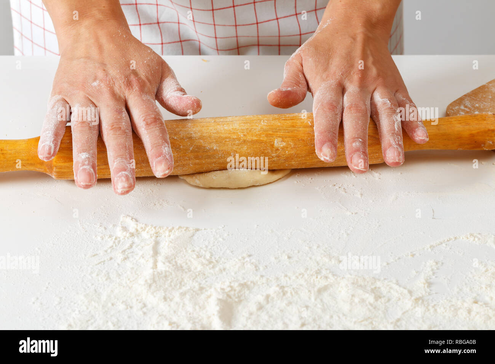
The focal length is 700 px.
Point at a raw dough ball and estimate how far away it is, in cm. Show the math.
Location: (234, 178)
Edges: (179, 177), (289, 171)
Size in the image = √((289 - 179)² + (177 - 171)²) = 110 px
Actual size ≈ 8.3 cm
Distance from the camera = focal length × actual size / size in the image = 700 × 8.3 / 110 = 52.8 cm
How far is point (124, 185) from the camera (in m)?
0.474
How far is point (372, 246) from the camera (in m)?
0.464
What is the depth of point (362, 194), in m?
0.516
